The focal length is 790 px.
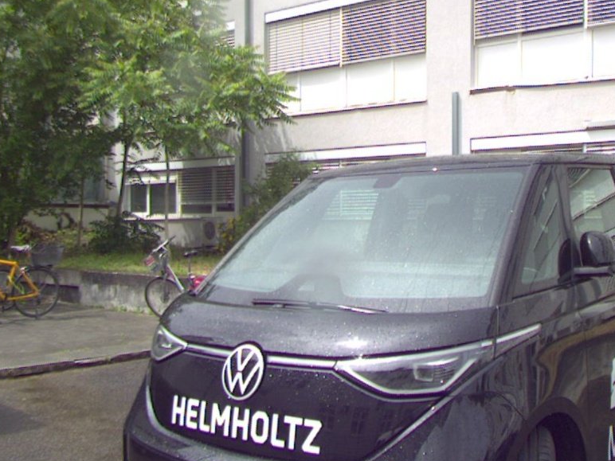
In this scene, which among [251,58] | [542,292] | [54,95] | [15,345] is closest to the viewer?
[542,292]

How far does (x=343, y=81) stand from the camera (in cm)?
1657

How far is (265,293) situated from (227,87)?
1035 centimetres

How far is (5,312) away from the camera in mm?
12200

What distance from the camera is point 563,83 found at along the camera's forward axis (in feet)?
43.7

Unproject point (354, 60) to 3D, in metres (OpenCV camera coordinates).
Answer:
(0.97, -3.39, 16.32)

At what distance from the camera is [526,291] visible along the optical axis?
120 inches

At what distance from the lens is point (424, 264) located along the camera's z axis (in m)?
5.05

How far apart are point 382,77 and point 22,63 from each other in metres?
6.82

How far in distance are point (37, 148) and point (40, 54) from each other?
287 centimetres

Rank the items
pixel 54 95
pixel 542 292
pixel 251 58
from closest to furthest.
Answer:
pixel 542 292, pixel 54 95, pixel 251 58

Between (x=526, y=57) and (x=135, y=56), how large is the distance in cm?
679

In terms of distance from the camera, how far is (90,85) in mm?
13554

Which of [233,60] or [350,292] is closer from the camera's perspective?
[350,292]

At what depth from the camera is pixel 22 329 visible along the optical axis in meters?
10.3

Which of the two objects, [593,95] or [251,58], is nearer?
[593,95]

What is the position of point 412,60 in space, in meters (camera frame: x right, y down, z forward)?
(2.07, -3.22, 15.49)

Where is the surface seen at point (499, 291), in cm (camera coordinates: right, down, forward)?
(74, 23, 303)

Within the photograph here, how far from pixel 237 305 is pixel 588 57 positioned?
1130 cm

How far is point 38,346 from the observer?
9.02m

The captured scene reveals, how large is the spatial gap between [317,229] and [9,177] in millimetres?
13318

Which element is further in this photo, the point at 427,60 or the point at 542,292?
the point at 427,60

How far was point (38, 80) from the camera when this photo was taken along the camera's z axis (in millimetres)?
14388
